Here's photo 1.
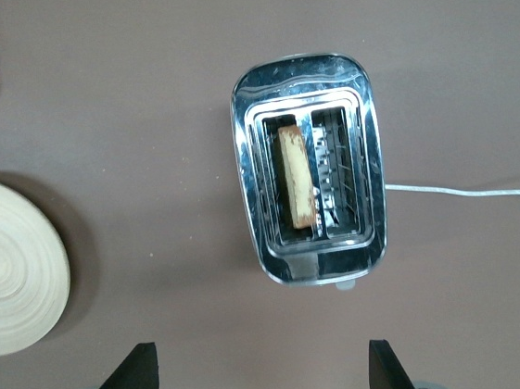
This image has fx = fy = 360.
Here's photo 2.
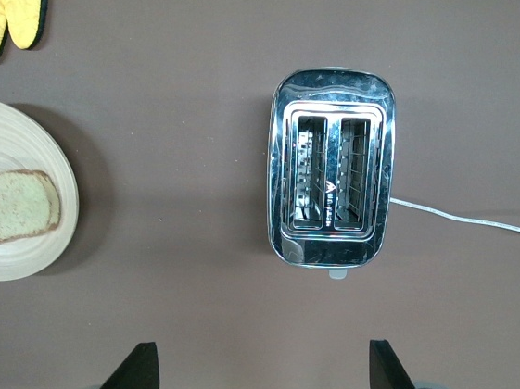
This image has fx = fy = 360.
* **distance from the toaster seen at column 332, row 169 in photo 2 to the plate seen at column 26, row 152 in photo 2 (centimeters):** 51.0
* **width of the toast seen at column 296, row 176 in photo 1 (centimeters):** 2.6
